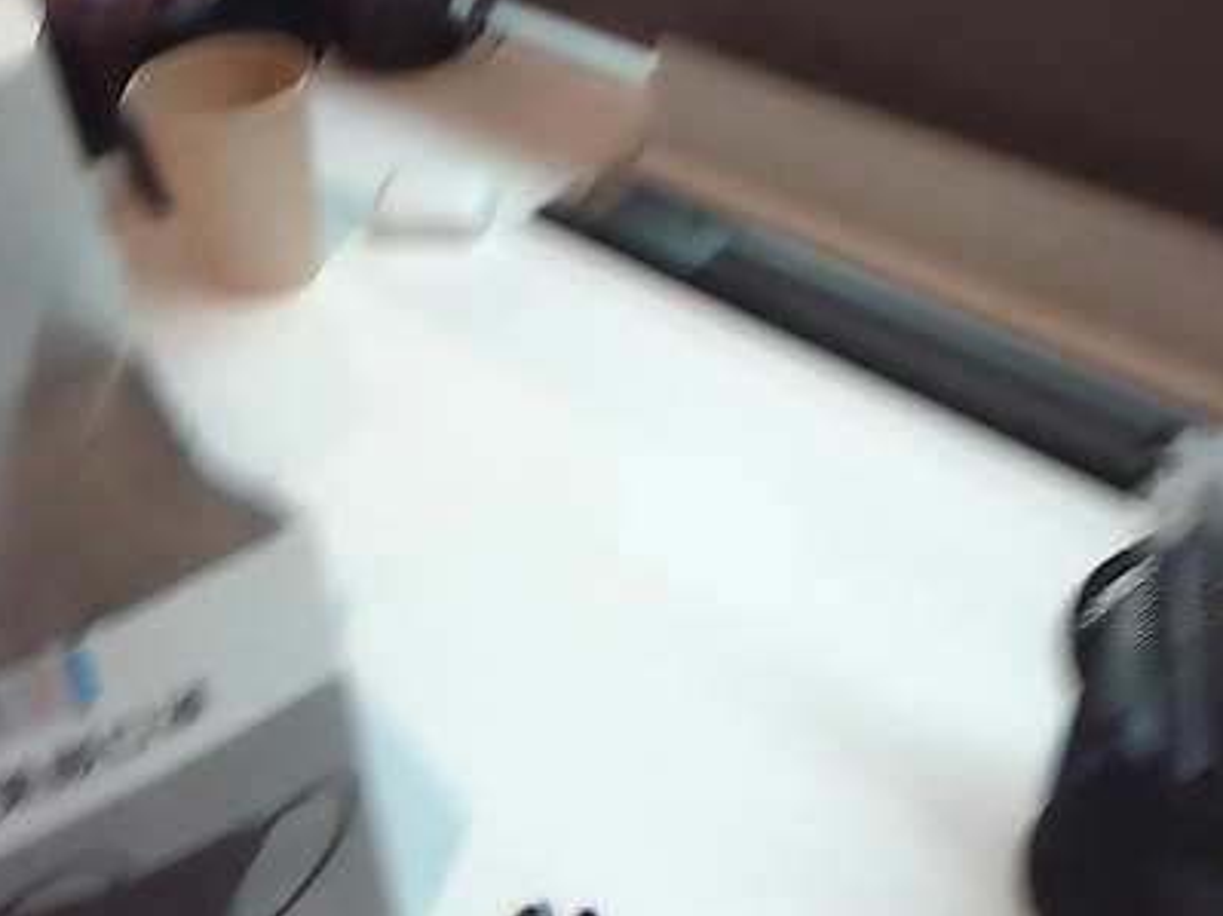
Making a two-panel strip of the dark cup at pixel x=1181, y=905 and the paper cup at pixel x=216, y=108 arranged as they are in the photo, which panel goes on the right, the paper cup at pixel x=216, y=108 or the dark cup at pixel x=1181, y=905? Format: JSON

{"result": "the dark cup"}

A curtain drawn across the picture starting from the left side would cover which first, the paper cup at pixel x=216, y=108 or the dark cup at pixel x=1181, y=905? Format: JSON

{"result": "the paper cup"}

If the two objects were slid sideways until they lined up along the camera's line of sight, which would block the other from view, the paper cup at pixel x=216, y=108 or the dark cup at pixel x=1181, y=905? Format: JSON

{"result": "the dark cup"}

Does `assert z(the dark cup at pixel x=1181, y=905) <= z(the paper cup at pixel x=216, y=108)` pass, with z the distance along the camera's optical axis? Format: JSON

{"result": "yes"}

